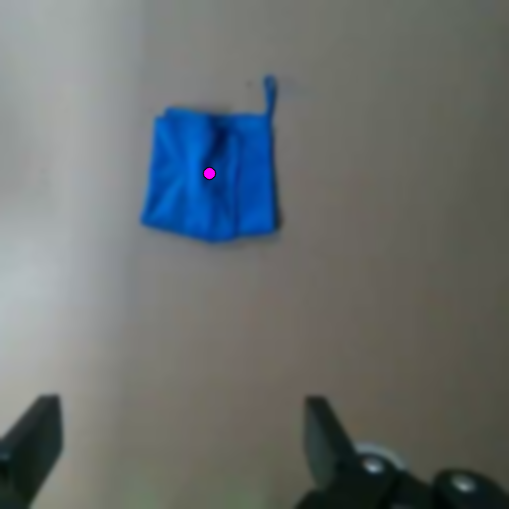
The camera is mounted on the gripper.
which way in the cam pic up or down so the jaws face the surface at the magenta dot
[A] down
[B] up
[B]
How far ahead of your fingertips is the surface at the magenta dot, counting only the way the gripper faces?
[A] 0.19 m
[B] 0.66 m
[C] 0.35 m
[C]
